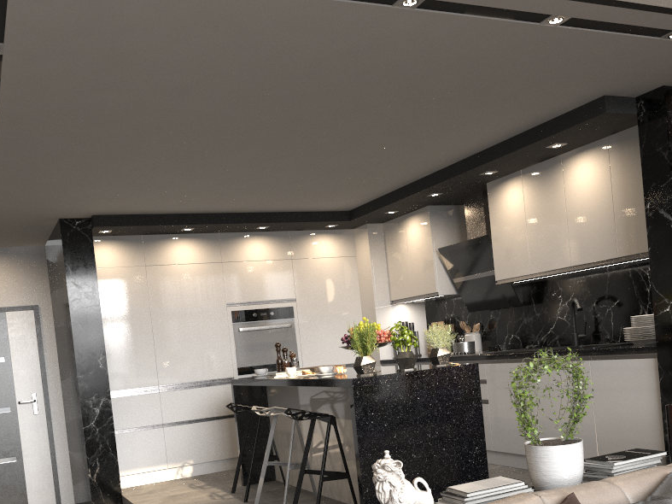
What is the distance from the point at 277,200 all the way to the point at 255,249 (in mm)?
1010

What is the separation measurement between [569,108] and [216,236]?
146 inches

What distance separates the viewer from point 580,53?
386 centimetres

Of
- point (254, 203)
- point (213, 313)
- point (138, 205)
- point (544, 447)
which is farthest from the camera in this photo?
point (213, 313)

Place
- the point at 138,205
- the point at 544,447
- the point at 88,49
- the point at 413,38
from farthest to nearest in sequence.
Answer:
the point at 138,205 → the point at 413,38 → the point at 88,49 → the point at 544,447

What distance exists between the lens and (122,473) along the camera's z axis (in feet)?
21.6

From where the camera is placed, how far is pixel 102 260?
22.4ft

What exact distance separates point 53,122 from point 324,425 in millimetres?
2676

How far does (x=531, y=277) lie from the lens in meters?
5.81

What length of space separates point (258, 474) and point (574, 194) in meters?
3.35

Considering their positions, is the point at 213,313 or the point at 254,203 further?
the point at 213,313

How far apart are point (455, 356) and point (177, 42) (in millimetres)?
3993

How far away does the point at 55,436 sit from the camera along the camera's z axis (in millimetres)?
7368

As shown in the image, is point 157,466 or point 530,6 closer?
point 530,6

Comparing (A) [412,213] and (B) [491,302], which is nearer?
(B) [491,302]

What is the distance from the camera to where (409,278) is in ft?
24.2

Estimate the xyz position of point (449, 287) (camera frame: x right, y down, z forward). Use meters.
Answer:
(1.06, 0.33, 7.04)

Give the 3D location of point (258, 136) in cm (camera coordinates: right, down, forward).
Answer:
(-47, -68, 466)

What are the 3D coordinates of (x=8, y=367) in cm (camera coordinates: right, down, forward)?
(-324, 113, 728)

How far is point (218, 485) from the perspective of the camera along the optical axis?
6.24 metres

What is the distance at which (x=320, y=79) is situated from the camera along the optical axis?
383 centimetres

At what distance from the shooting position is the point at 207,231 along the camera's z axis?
283 inches

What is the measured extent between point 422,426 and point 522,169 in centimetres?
241
